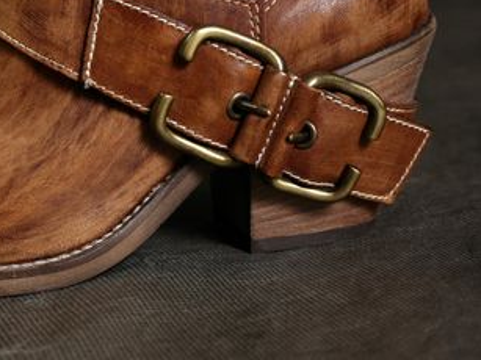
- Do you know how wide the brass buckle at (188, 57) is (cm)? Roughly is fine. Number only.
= 5
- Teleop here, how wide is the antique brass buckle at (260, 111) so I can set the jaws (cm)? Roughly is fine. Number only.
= 5
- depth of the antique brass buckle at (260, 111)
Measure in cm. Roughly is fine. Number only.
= 77
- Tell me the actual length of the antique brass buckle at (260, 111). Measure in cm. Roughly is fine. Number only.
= 8
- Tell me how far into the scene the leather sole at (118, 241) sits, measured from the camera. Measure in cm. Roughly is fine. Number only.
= 78
